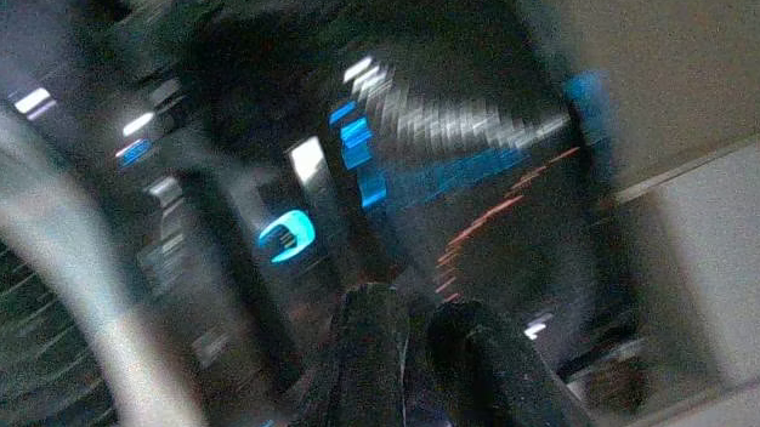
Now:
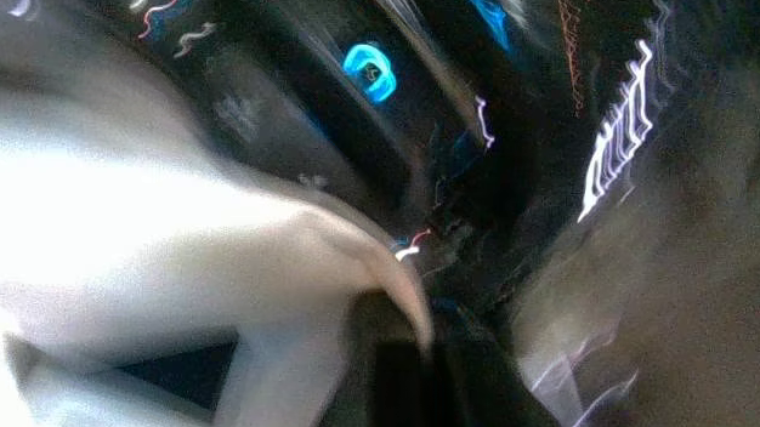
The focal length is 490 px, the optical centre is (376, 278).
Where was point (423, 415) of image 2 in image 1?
on the gripper
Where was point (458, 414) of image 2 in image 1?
on the gripper
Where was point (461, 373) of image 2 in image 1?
on the gripper
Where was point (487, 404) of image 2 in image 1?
on the gripper
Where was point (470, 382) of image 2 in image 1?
on the gripper
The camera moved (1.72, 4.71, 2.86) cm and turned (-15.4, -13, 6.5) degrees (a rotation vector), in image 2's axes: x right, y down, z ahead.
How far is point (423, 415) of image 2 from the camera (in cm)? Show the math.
In image 1: it moves with the camera, so can't triangulate
Depth by eye ~ 6.5 cm
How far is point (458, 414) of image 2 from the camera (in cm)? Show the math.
In image 1: it moves with the camera, so can't triangulate
Depth by eye ~ 6.4 cm
